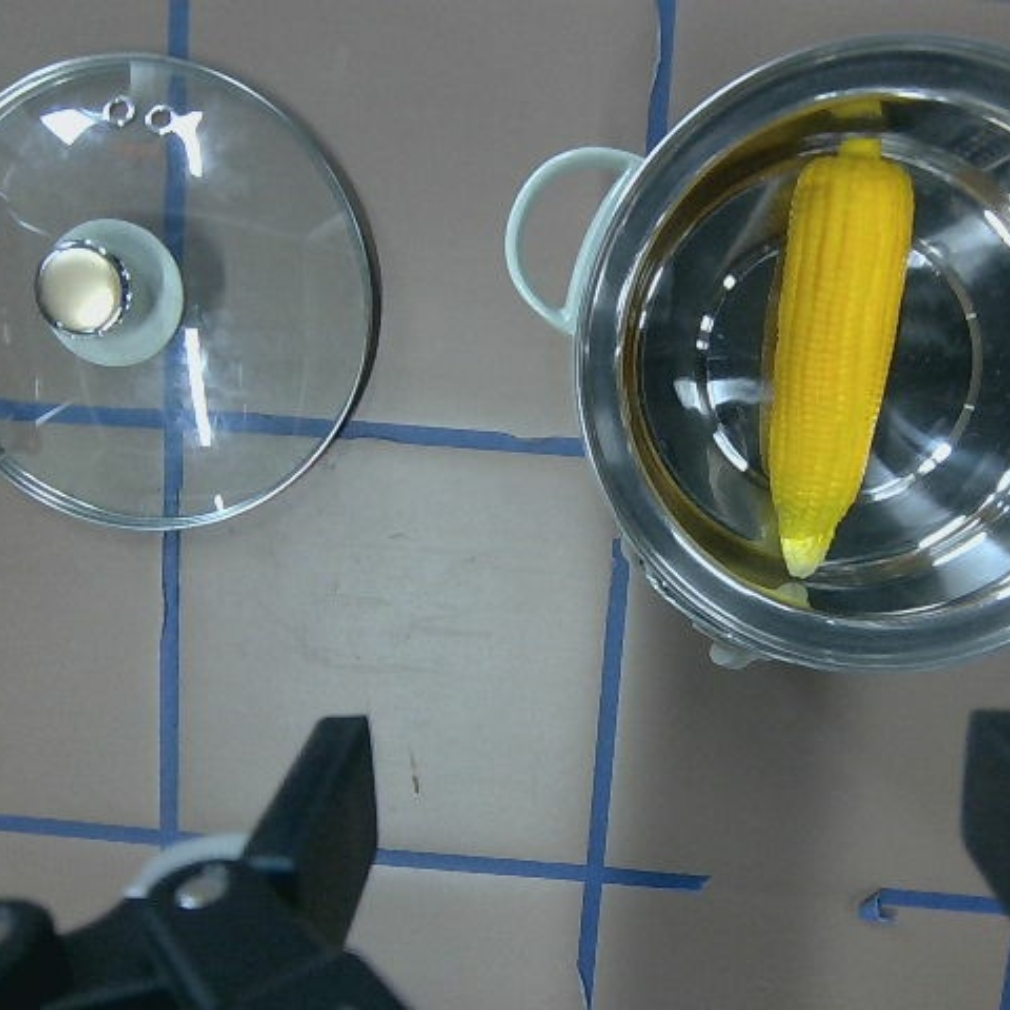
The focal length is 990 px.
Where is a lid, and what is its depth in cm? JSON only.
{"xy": [142, 291], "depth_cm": 46.0}
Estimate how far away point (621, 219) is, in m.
0.357
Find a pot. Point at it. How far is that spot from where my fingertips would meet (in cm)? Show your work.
Where the fingertips would meet: pixel (666, 740), depth ≈ 15.9 cm
Pot: pixel (609, 398), depth ≈ 37.7 cm
Forward = object depth − fingertip depth = 37.7 − 15.9 = 21.8 cm
Right of the fingertips ≈ -0.6 cm
Down from the fingertips ≈ -7.8 cm
Total distance = √(forward² + right² + down²) = √(21.8² + (-0.6)² + (-7.8)²) = 23.2 cm
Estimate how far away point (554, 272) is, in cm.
49.8
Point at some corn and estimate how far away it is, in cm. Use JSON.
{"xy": [840, 335], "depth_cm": 40.7}
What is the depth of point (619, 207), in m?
0.356
